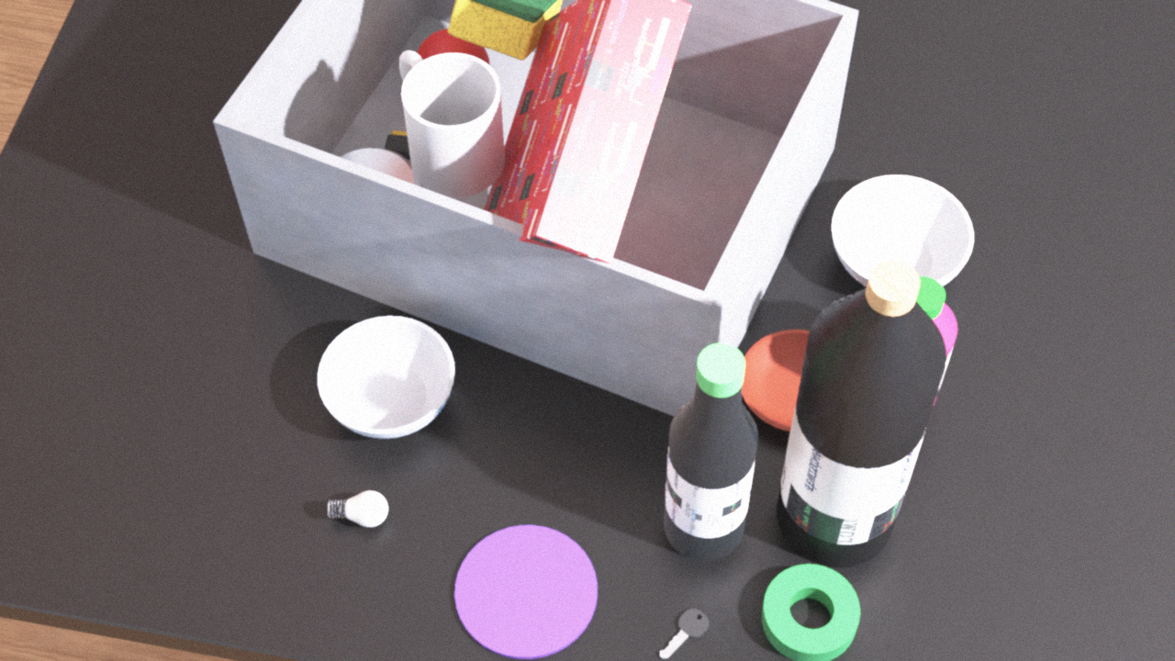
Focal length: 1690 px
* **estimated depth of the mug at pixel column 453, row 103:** 1.3 metres
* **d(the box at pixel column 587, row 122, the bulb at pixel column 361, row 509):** 0.3 metres
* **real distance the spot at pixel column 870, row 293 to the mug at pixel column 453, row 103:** 0.4 metres
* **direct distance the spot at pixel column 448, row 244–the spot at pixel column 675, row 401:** 0.2 metres
